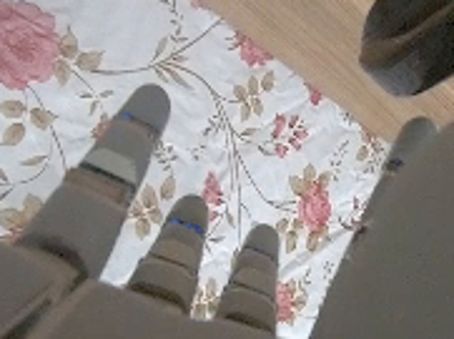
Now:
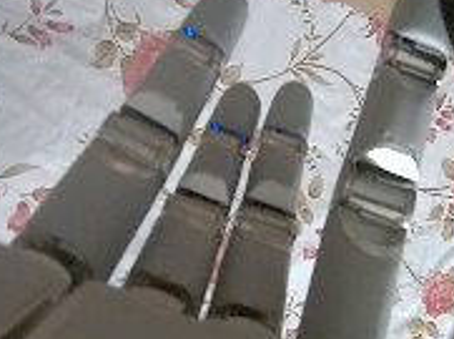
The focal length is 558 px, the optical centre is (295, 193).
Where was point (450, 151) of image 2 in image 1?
[297, 170]
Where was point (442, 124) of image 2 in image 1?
[294, 143]
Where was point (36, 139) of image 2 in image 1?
out of view
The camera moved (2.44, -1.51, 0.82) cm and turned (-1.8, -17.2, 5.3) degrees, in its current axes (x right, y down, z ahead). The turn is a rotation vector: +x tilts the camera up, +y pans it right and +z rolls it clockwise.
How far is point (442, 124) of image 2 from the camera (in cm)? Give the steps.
Same point in image 1: (294, 143)
Lens distortion: small, but non-square pixels can throw off triangulation
Depth by eye ≈ 67.9 cm
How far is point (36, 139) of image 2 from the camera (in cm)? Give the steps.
Same point in image 1: out of view, so can't triangulate
Depth by eye ≈ 52.7 cm
